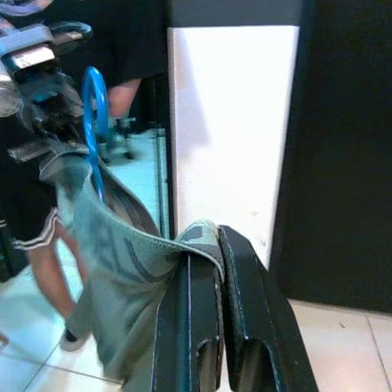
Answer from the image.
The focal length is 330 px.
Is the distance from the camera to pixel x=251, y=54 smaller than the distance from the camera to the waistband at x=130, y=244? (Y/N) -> N.
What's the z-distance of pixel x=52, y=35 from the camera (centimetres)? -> 33.6 centimetres.
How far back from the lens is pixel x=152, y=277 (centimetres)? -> 10.2 centimetres.
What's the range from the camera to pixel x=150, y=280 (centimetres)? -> 10.4 centimetres.
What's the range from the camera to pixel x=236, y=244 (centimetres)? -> 9.0 centimetres.
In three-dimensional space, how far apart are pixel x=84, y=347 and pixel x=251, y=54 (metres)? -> 1.110 metres.
